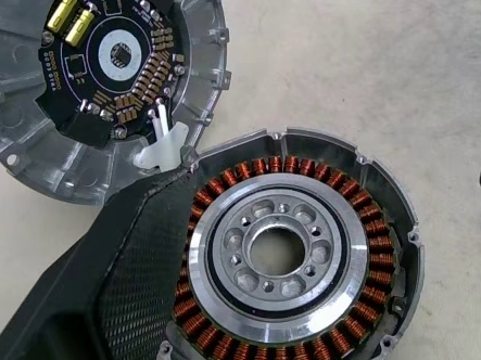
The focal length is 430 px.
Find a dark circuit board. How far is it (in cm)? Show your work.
Location: (112, 35)
Edge pixels: (39, 52), (182, 59)
Apparent size = √((182 − 39)² + (59 − 52)²) = 143 px
Real size ≈ 5.1 cm
Distance from the camera = focal length × real size ÷ apparent size = 430 × 5.1 ÷ 143 = 15.3 cm
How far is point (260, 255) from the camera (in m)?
0.156
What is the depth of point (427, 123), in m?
0.199
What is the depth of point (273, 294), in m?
0.140
